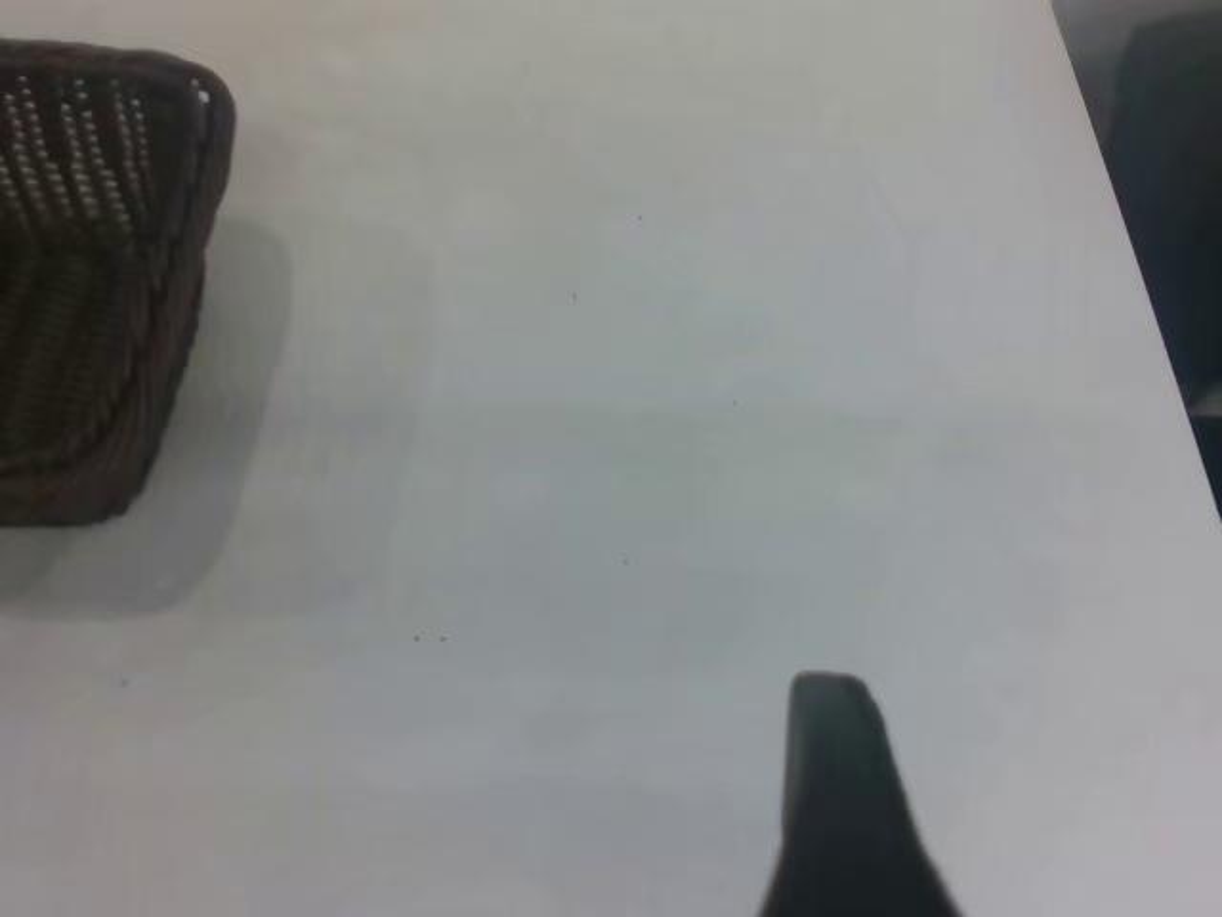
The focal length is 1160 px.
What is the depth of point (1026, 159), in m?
0.607
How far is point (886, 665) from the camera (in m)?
0.461
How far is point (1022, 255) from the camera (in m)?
0.573
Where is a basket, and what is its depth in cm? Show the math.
Position in the image: (117, 138)
Opposite edges: (117, 52), (117, 512)
Size in pixels = 512 - 52 = 460 px
True size ≈ 17.9 cm
Distance = focal length * true size / size in pixels = 1160 * 17.9 / 460 = 45.1 cm
